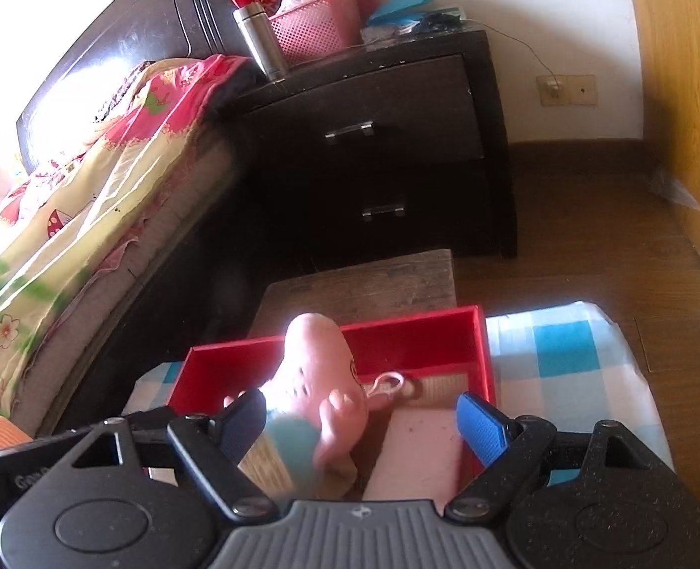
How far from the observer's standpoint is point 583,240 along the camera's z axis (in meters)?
0.729

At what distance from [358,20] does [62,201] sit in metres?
0.756

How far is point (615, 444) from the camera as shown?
0.219 ft

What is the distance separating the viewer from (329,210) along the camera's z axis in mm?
794

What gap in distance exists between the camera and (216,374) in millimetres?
365

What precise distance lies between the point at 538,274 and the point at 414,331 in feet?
1.781

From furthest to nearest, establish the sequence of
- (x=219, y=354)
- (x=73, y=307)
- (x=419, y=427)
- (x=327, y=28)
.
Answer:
(x=327, y=28) > (x=73, y=307) > (x=219, y=354) > (x=419, y=427)

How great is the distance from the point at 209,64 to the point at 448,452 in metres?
0.880

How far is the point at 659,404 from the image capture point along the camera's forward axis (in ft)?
1.351

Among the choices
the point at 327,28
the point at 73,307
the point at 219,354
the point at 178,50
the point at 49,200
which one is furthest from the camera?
the point at 178,50

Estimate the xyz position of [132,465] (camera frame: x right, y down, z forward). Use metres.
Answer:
(-0.046, 0.037, 0.061)

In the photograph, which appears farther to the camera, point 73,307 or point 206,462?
point 73,307

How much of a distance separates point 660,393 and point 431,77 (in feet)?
2.086

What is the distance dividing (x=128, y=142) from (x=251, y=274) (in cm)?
40.8

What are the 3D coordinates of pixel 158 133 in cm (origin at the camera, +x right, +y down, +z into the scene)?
(-36.1, -29.2, 59.8)

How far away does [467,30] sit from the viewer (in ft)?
1.593

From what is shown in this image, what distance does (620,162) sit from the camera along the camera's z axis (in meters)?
0.837

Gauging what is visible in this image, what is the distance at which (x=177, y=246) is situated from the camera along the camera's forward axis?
61.1cm

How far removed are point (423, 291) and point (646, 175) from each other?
0.922 metres

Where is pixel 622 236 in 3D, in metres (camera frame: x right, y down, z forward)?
(0.628, -0.123, 0.691)

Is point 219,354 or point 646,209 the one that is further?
point 646,209

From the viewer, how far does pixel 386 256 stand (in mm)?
847

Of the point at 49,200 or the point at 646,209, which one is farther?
the point at 646,209
